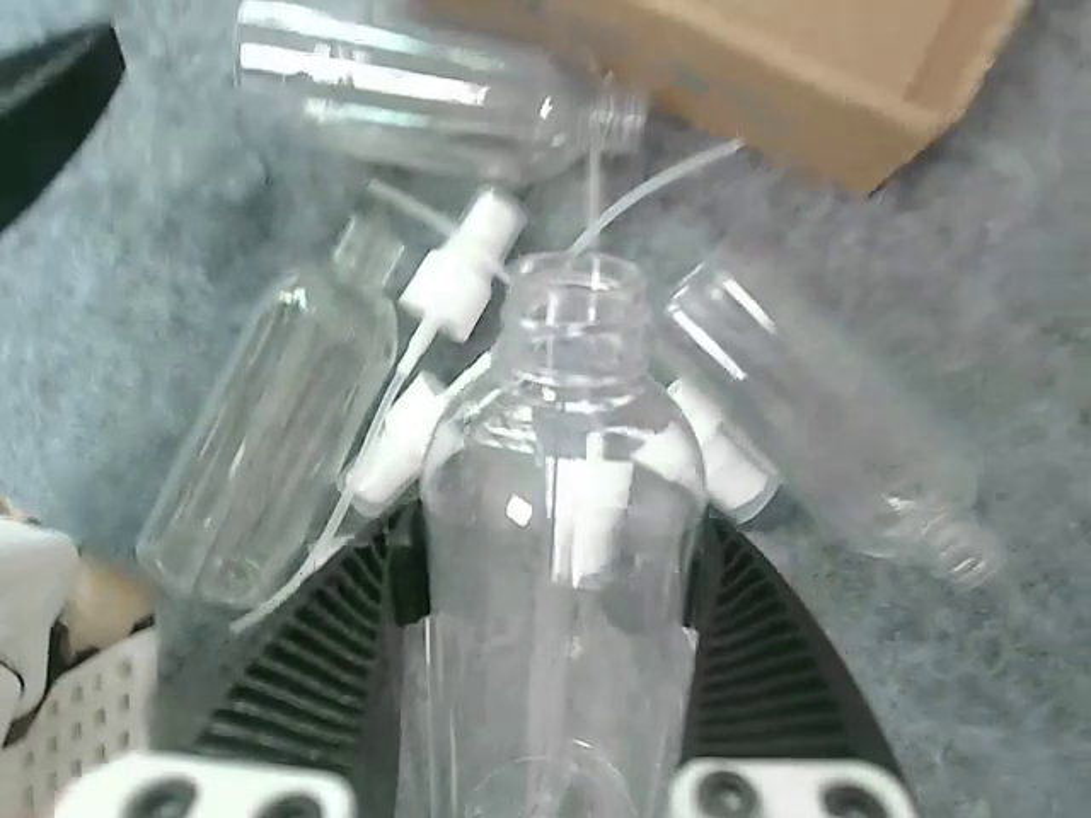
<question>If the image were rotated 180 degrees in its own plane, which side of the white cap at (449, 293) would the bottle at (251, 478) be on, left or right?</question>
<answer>right</answer>
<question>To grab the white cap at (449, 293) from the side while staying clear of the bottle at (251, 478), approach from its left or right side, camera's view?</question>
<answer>right</answer>
